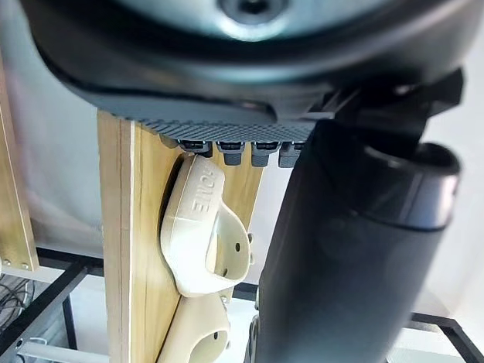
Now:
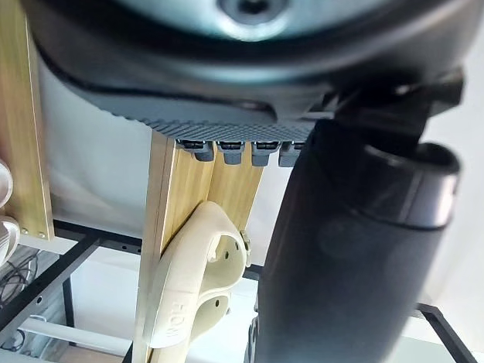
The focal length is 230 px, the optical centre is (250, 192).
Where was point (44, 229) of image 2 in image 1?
[27, 260]
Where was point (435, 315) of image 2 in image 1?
[453, 328]
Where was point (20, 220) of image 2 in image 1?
[1, 252]
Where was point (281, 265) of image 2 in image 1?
on the gripper
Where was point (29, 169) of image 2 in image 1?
[6, 197]
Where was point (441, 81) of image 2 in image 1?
on the gripper
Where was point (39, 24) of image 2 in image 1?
on the gripper
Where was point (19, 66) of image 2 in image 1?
out of view
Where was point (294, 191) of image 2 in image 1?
on the gripper
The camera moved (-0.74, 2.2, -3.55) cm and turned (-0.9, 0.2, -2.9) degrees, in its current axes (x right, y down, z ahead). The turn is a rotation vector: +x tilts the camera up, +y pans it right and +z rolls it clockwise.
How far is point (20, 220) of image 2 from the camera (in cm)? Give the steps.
Match in image 1: (1, 252)
Lens distortion: too large to triangulate
Depth by eye: about 41.5 cm
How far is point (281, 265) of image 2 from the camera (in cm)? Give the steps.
Match in image 1: it moves with the camera, so can't triangulate
Depth by eye: about 6.0 cm
